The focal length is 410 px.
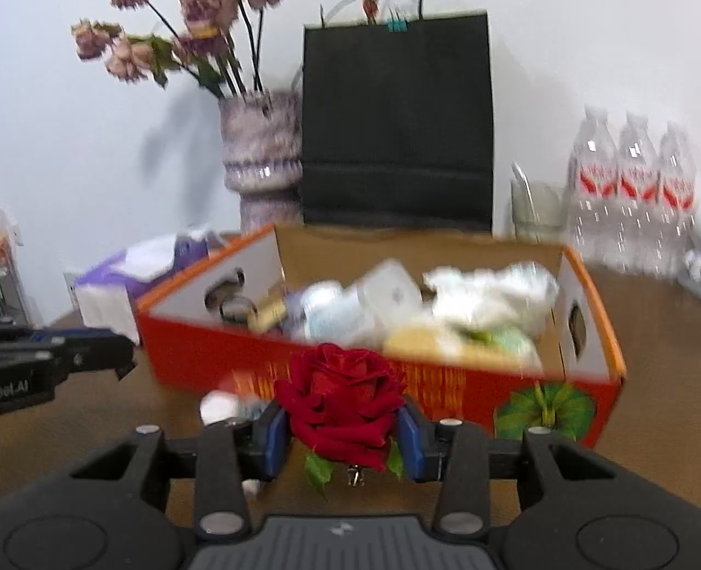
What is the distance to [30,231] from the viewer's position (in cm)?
115.7

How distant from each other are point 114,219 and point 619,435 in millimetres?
1094

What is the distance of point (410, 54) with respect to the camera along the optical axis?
44.7cm

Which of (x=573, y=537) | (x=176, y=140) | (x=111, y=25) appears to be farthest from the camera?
(x=176, y=140)

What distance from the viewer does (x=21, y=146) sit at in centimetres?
101.6

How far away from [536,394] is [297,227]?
338 millimetres

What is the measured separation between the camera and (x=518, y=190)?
0.537m

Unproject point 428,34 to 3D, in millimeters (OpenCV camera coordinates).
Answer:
(96, -310, 427)

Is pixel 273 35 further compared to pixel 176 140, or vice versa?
pixel 176 140

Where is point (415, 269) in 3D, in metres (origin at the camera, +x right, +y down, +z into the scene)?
(0.069, -0.017, 0.435)

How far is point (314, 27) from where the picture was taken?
18.57 inches

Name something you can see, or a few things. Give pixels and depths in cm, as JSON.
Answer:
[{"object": "full orange box", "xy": [457, 395], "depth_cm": 21.0}, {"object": "red rose", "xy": [341, 395], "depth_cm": 12.7}, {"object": "worktop", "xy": [688, 362], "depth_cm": 28.8}]

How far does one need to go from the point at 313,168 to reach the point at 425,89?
18.6cm

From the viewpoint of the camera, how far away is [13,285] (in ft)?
4.470

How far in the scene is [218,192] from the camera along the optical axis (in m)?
0.763

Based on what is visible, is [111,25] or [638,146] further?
[111,25]

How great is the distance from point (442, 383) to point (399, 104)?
38.4 centimetres

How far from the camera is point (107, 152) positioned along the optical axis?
2.781ft
